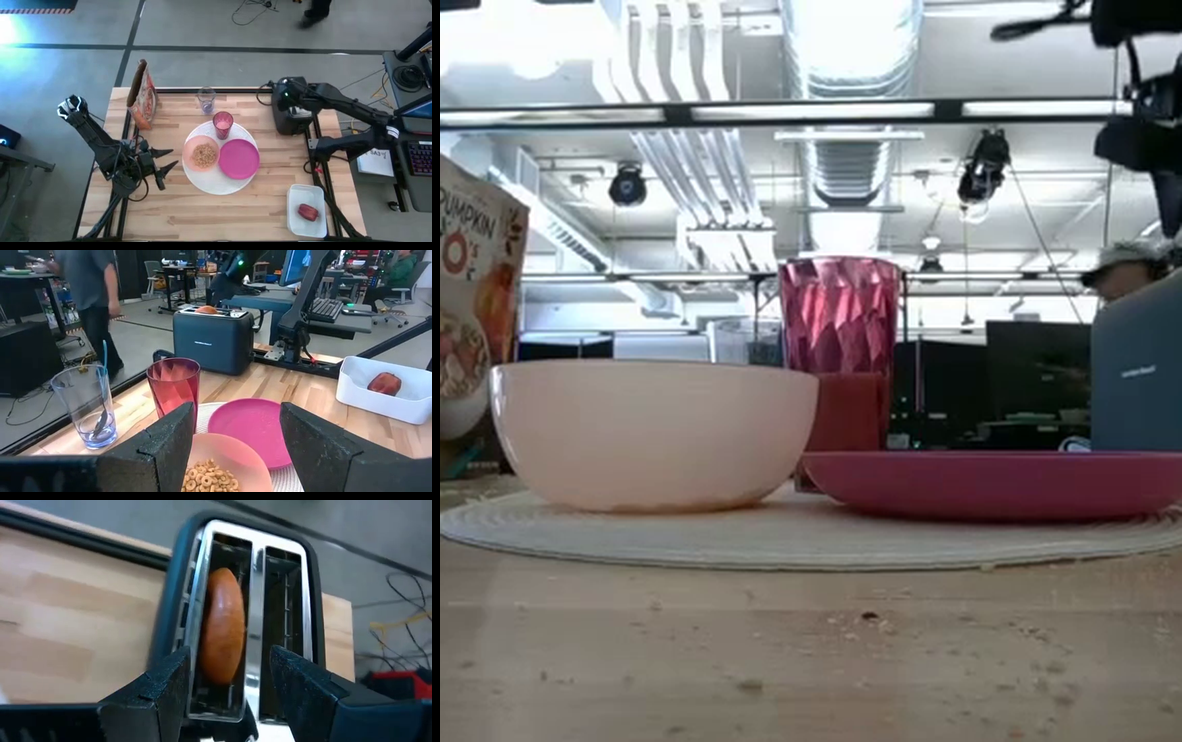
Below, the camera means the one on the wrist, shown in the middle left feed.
the teal-handled spoon seen at (104, 371) L/R - Left.
distance from camera to the teal-handled spoon seen at (104, 371) - 390 mm.
